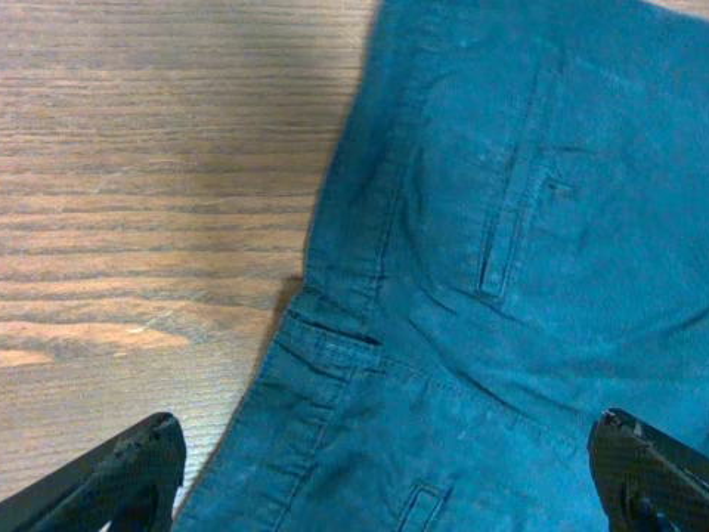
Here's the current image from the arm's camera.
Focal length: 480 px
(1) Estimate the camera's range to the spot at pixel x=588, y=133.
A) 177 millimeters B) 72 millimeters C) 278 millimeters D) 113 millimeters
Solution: C
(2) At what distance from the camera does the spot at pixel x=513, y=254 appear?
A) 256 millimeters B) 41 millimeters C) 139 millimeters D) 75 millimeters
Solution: A
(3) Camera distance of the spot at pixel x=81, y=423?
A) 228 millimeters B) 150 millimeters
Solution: A
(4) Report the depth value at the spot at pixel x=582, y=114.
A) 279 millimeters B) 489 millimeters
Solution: A
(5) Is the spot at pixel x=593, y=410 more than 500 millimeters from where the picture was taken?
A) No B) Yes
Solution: A
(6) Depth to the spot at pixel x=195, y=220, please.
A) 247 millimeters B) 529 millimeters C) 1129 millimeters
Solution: A
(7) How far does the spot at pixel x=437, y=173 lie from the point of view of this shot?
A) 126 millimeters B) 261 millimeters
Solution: B
